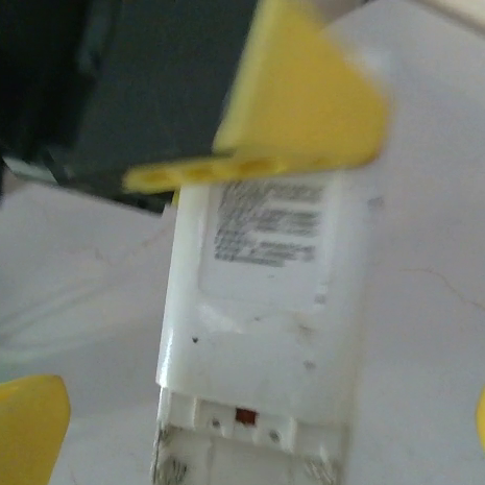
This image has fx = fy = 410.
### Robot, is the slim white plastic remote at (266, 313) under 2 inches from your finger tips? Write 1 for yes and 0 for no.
1

